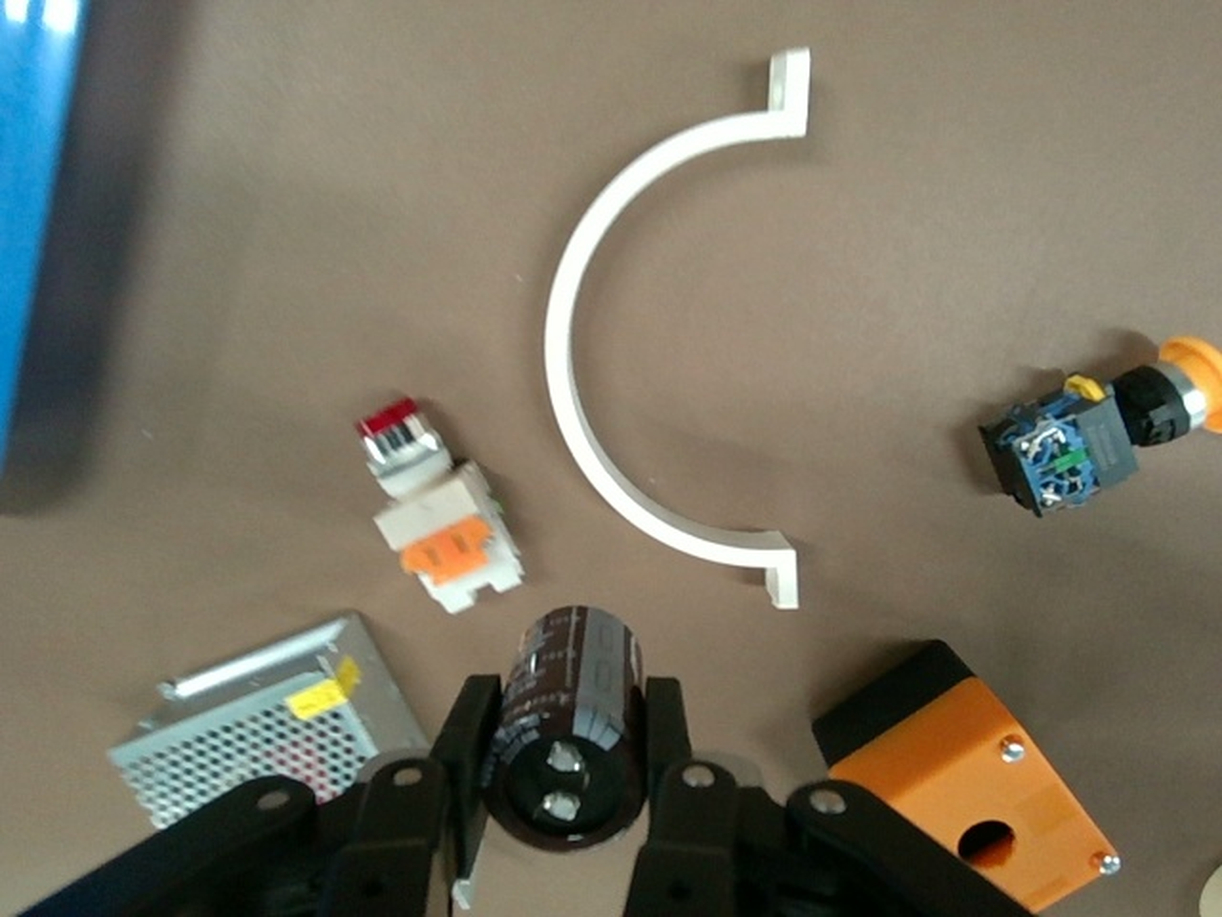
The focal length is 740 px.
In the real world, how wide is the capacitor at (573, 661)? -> Roughly 2.8cm.
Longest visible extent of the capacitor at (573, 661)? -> It's 5.1cm long.
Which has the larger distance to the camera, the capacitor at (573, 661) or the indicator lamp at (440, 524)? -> The indicator lamp is farther.
